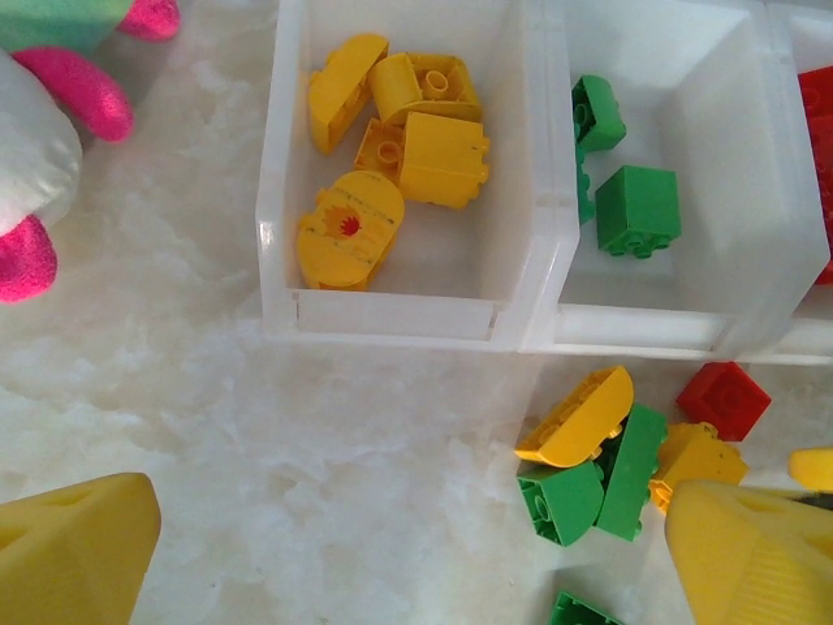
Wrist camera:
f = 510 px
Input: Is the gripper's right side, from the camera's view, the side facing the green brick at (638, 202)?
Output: yes
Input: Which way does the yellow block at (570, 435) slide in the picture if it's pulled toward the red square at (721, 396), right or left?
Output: right
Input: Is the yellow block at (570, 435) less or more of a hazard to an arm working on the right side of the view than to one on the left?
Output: more
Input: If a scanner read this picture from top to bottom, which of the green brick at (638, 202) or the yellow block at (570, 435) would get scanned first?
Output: the green brick
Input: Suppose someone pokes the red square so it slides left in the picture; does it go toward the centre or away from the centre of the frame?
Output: toward the centre
